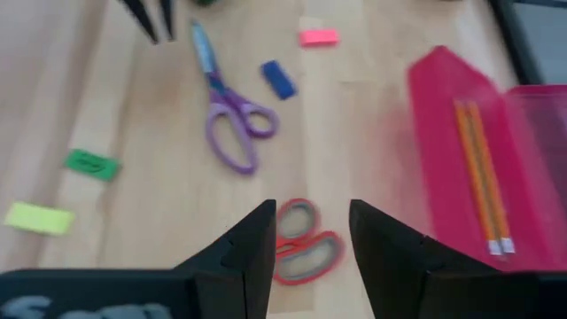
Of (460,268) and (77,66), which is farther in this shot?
(77,66)

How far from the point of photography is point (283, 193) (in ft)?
0.948

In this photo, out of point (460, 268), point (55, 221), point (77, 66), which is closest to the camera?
point (460, 268)

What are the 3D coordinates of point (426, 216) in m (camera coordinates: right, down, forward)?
(0.150, 0.058, 0.301)

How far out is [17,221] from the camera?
9.56 inches

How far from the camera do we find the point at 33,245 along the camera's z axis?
0.243m

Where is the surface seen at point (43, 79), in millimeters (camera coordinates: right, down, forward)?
(-251, -86, 297)

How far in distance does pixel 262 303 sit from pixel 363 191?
0.790ft

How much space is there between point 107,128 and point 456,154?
326 mm

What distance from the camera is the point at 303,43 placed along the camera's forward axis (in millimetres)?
357

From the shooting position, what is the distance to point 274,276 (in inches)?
9.97

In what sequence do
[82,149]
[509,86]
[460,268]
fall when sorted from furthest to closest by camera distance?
[509,86], [82,149], [460,268]

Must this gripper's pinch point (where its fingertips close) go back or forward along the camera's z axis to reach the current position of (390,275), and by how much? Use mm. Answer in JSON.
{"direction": "back", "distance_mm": 36}

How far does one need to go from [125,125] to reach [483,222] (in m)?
0.381

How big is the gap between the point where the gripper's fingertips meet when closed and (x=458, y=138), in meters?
0.190

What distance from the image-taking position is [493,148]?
0.327 m

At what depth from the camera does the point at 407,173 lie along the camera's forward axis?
0.316 m

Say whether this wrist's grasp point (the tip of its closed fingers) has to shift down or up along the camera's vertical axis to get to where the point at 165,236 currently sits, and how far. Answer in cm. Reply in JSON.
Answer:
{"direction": "down", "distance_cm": 4.9}

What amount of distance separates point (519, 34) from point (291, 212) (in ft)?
1.339

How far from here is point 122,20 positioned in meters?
0.337

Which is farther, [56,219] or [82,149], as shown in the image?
[82,149]

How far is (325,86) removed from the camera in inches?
13.48

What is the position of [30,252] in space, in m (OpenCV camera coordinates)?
(-0.215, 0.077, 0.241)

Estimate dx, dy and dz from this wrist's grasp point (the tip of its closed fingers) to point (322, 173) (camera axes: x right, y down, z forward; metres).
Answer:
(0.029, -0.006, 0.193)

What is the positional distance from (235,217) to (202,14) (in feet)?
0.843

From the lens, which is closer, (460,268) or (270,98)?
(460,268)

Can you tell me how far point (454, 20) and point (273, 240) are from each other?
0.471 metres
